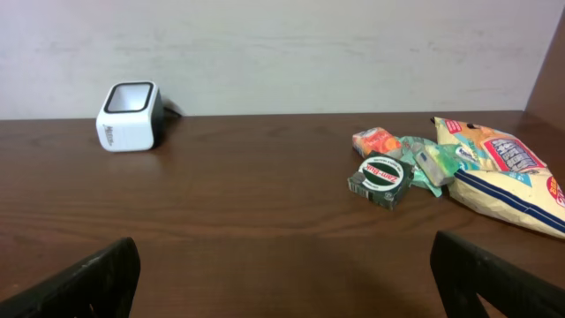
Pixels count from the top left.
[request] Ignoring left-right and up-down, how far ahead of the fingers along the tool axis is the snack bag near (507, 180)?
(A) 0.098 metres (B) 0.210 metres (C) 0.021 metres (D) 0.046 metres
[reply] B
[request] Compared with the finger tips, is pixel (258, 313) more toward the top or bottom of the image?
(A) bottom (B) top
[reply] A
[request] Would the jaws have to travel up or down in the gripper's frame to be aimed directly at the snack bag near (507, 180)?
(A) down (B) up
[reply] A
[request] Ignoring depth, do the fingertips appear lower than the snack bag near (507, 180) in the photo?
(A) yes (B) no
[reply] A
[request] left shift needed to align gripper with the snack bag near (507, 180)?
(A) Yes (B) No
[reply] B
